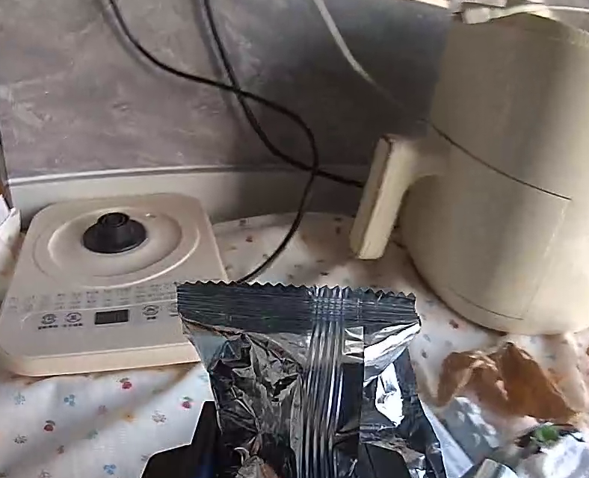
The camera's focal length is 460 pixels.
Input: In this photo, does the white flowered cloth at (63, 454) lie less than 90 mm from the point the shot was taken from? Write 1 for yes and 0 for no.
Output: 0
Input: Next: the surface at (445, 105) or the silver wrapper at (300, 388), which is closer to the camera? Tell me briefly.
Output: Pretty sure it's the silver wrapper at (300, 388).
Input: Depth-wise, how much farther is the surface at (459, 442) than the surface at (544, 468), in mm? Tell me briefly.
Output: Depth difference is 48 mm.
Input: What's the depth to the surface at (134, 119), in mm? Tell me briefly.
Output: Maybe 423 mm.
